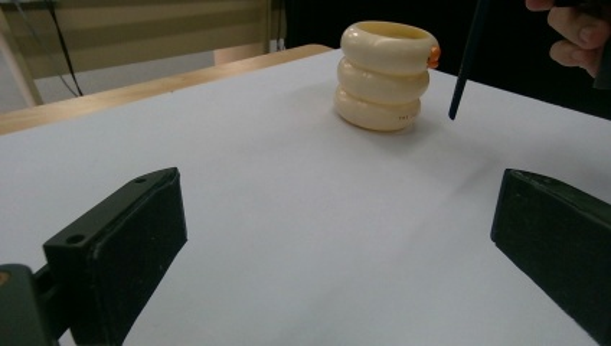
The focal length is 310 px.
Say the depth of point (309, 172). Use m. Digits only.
0.285
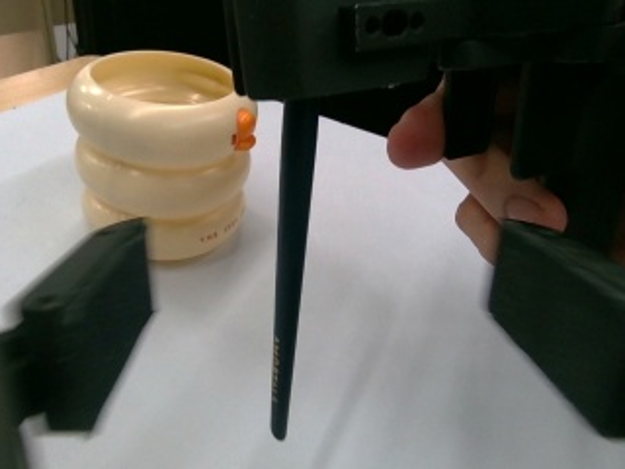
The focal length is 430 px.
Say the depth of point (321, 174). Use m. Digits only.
0.370
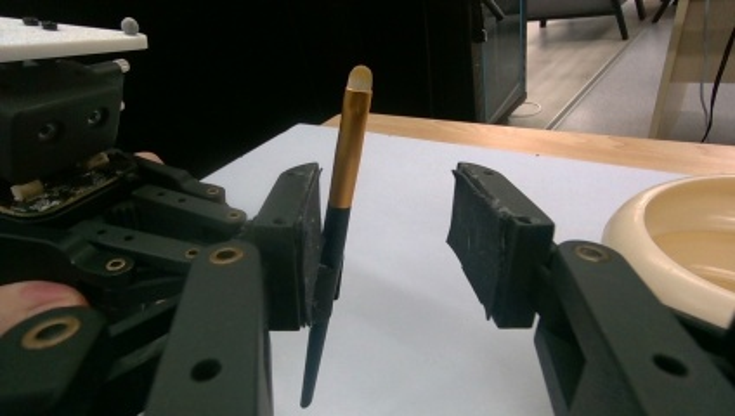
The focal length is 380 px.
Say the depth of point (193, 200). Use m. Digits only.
0.153
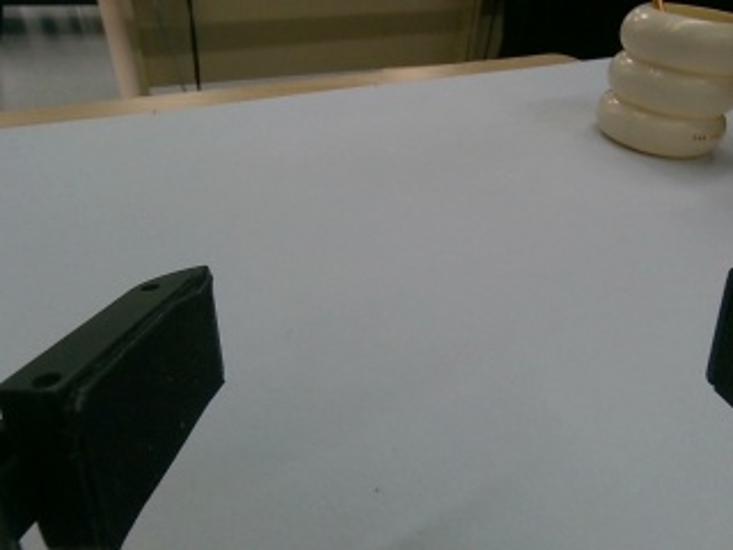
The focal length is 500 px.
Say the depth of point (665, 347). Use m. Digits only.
0.209
